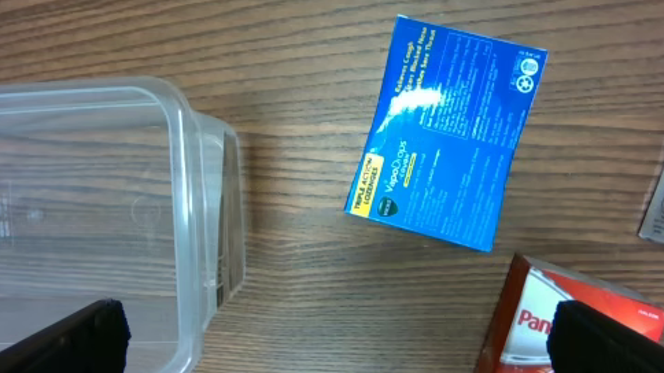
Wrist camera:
Q: In terms of depth, which comes first from the camera: the point at (0, 287) or the point at (190, 361)?
a) the point at (190, 361)
b) the point at (0, 287)
A: a) the point at (190, 361)
Q: In terms of depth, which comes first from the camera: the point at (356, 274) or the point at (478, 87)?
a) the point at (478, 87)
b) the point at (356, 274)
A: a) the point at (478, 87)
Q: In terms of depth, which comes first from the camera: the point at (663, 199) or the point at (120, 181)?
a) the point at (120, 181)
b) the point at (663, 199)
A: b) the point at (663, 199)
Q: Kindly provide the distance between the point at (120, 181) and the point at (190, 361).
a) 9.7 inches
b) 3.8 inches
c) 6.1 inches
A: c) 6.1 inches
